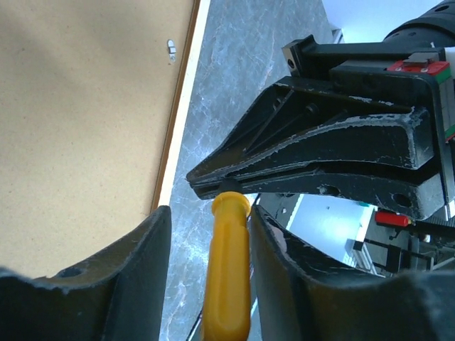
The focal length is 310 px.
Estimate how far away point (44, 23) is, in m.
0.245
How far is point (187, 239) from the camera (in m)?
0.400
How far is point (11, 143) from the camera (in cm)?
23.7
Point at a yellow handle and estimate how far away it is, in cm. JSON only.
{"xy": [227, 307], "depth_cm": 10.3}
